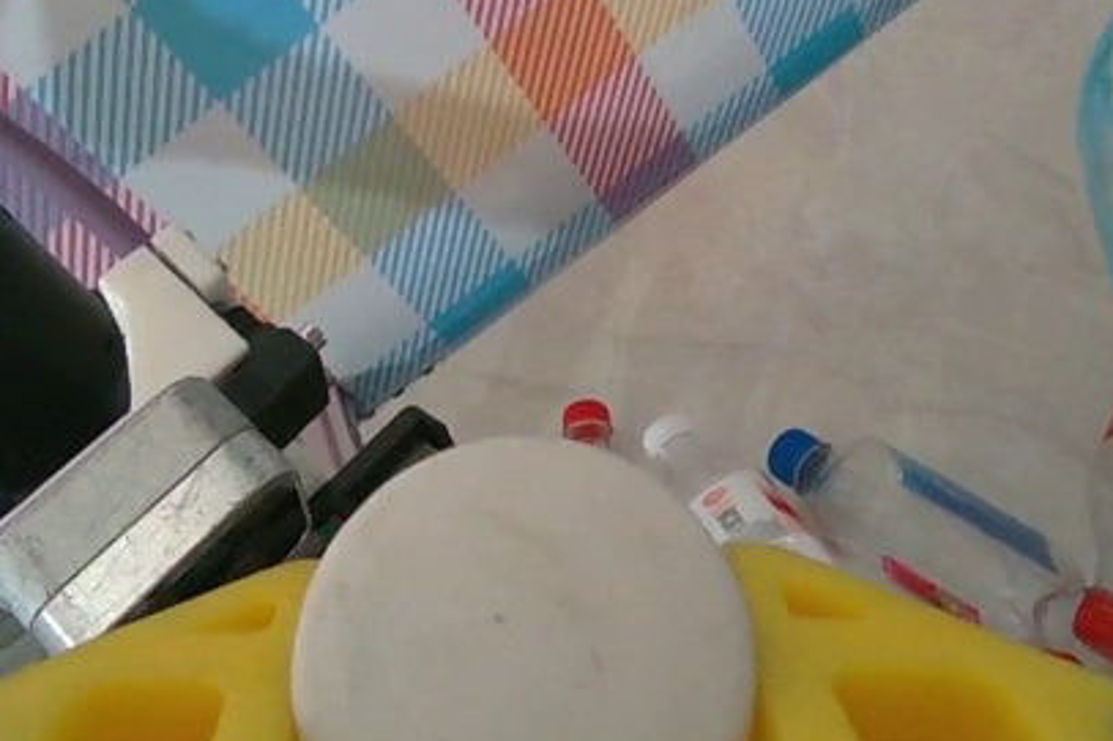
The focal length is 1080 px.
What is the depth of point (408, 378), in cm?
91.0
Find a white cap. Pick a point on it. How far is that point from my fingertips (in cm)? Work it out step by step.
Where the fingertips would meet: pixel (529, 616), depth ~ 9.3 cm
White cap: pixel (529, 660), depth ~ 7.2 cm
Forward = object depth - fingertip depth = 7.2 - 9.3 = -2.1 cm
Right of the fingertips ~ 0.0 cm
Down from the fingertips ~ -0.5 cm
Straight-line distance = sqrt(forward**2 + right**2 + down**2) = sqrt((-2.1)**2 + 0.0**2 + (-0.5)**2) = 2.2 cm
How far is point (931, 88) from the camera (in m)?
0.750
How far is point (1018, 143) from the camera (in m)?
0.678
